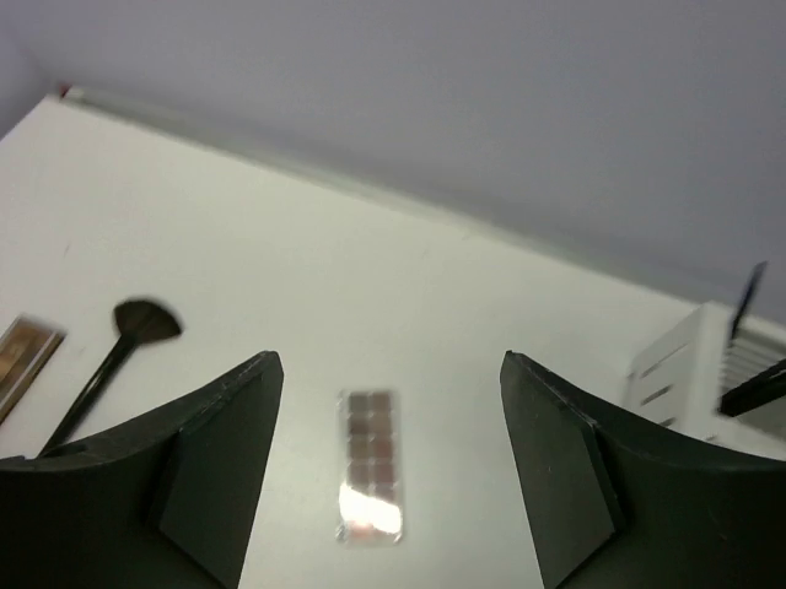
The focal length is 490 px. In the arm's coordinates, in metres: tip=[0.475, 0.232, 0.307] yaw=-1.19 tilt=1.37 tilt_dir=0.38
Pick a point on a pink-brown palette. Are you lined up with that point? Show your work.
Pink-brown palette: pixel (371, 473)
Where the gripper would land if lowered vertically: (393, 490)
Offset right in the image ~ -0.019 m
Offset up in the image ~ 0.014 m
Image right, in the arm's axes = (cos(yaw), sin(yaw)) = (cos(-1.19), sin(-1.19)) = (0.372, -0.928)
Image up, in the arm's axes = (-sin(yaw), cos(yaw)) = (0.928, 0.372)
Move = offset right * image right + offset up * image up = -0.019 * (0.372, -0.928) + 0.014 * (0.928, 0.372) = (0.006, 0.023) m
New position = tip + move = (0.475, 0.232) + (0.006, 0.023) = (0.481, 0.255) m
Length of the move = sqrt(0.006**2 + 0.023**2) = 0.024 m
Lined up (within 0.02 m)? 0.024 >= 0.02, so no
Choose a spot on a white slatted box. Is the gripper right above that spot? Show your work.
White slatted box: pixel (683, 368)
Where the gripper would land if lowered vertically: (393, 490)
Offset right in the image ~ 0.208 m
Offset up in the image ~ 0.068 m
Image right, in the arm's axes = (cos(yaw), sin(yaw)) = (cos(-1.19), sin(-1.19)) = (0.372, -0.928)
Image up, in the arm's axes = (-sin(yaw), cos(yaw)) = (0.928, 0.372)
Move = offset right * image right + offset up * image up = 0.208 * (0.372, -0.928) + 0.068 * (0.928, 0.372) = (0.140, -0.168) m
New position = tip + move = (0.475, 0.232) + (0.140, -0.168) = (0.615, 0.064) m
Length of the move = sqrt(0.140**2 + (-0.168)**2) = 0.219 m
Lined up (within 0.02 m)? 0.219 >= 0.02, so no
